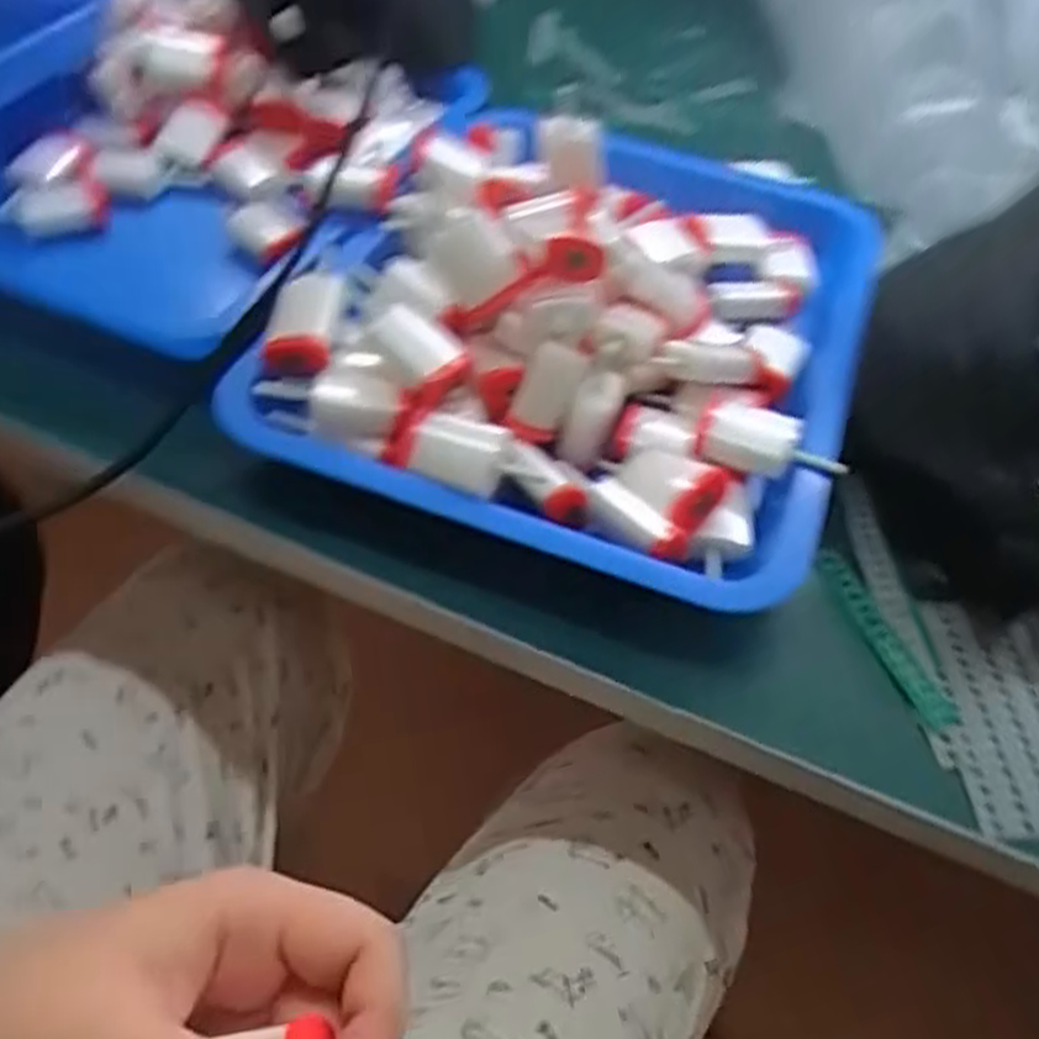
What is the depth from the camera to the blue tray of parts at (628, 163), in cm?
48.6
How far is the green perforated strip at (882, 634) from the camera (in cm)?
40.1
